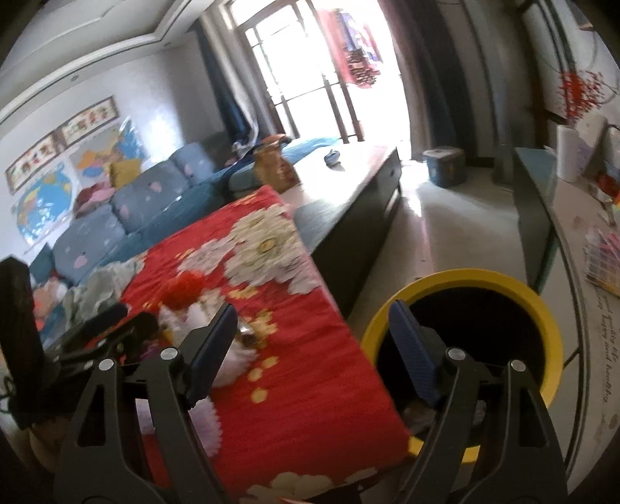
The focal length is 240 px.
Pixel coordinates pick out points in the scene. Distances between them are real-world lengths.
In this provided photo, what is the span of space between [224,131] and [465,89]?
2910 millimetres

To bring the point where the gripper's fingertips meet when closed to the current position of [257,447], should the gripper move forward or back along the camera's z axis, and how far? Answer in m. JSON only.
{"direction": "forward", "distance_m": 0.019}

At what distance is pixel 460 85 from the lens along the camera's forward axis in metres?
1.227

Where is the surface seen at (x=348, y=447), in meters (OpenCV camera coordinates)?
(0.030, 0.155, 0.133)

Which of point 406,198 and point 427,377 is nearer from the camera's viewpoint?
point 427,377

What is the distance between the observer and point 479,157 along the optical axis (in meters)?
1.512

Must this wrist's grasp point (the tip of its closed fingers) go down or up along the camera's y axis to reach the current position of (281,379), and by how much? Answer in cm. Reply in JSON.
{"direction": "down", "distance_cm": 9.4}

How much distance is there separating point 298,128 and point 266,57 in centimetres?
103.4

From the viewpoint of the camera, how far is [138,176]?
223.1cm

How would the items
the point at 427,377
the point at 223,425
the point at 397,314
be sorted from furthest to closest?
the point at 223,425 > the point at 397,314 > the point at 427,377

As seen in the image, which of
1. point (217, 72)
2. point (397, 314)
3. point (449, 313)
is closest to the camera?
point (397, 314)

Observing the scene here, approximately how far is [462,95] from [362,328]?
180.0 centimetres

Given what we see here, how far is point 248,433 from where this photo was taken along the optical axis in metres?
0.163

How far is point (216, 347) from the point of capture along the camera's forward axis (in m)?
0.084

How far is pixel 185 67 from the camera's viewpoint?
2.492m

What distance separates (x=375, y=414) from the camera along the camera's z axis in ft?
0.494

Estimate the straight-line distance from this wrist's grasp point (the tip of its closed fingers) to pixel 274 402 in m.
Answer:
0.128

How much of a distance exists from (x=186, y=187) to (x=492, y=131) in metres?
3.217

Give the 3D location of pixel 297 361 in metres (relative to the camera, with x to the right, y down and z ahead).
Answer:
(-0.012, 0.115, 0.220)

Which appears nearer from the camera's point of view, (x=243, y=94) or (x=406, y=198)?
(x=406, y=198)

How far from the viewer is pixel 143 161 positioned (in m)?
2.371

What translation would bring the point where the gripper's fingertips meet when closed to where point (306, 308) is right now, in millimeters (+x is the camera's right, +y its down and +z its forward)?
(-5, 38, 150)

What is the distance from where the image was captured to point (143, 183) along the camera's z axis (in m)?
2.211

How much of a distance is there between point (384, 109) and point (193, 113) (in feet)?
8.620

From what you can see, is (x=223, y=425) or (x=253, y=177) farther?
(x=253, y=177)

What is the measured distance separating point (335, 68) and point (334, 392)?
2678 millimetres

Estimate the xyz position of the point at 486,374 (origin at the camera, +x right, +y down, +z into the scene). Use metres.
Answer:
(0.063, 0.046, 0.058)
